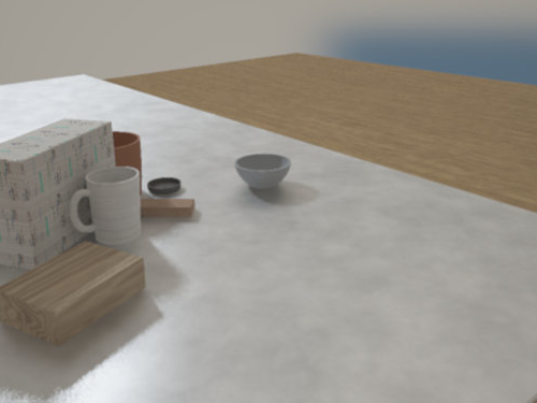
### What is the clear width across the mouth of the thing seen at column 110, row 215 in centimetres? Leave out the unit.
6.5

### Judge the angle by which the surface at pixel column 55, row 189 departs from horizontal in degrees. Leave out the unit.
90

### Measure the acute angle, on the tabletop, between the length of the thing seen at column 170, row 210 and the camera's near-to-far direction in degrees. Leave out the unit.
88

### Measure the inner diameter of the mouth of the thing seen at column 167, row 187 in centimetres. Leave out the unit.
5.2

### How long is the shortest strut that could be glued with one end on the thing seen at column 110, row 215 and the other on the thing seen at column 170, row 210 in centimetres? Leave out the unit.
3.0

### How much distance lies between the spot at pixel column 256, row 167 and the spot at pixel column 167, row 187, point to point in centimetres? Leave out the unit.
15.7

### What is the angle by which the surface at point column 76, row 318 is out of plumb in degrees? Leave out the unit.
0

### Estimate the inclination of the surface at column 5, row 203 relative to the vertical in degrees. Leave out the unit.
0

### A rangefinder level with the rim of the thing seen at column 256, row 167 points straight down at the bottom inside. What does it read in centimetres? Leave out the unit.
3.7

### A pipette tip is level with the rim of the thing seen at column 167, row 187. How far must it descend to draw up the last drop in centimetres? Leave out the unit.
0.8

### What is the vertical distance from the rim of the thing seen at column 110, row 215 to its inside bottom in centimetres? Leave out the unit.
8.5

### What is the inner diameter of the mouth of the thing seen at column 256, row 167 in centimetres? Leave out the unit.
8.7

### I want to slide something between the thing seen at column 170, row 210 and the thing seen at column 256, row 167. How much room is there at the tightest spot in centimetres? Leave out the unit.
10.0

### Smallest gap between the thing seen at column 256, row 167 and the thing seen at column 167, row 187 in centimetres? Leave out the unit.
9.3

